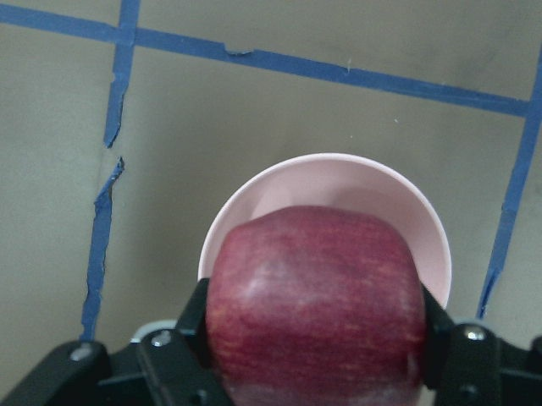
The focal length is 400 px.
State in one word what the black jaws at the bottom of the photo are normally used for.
Gripping

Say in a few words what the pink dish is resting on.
A beige surface with blue tape

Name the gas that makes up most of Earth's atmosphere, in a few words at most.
Nitrogen

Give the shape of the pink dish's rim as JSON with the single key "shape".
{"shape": "round"}

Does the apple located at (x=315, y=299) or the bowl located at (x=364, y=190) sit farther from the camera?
the bowl

